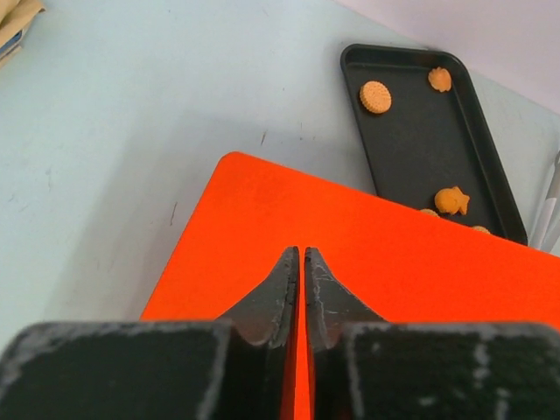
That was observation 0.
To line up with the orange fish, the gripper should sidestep right.
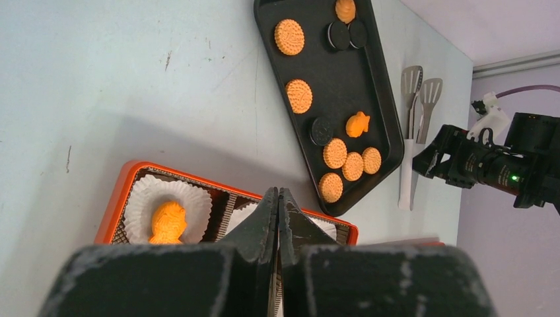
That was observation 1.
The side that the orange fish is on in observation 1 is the left.
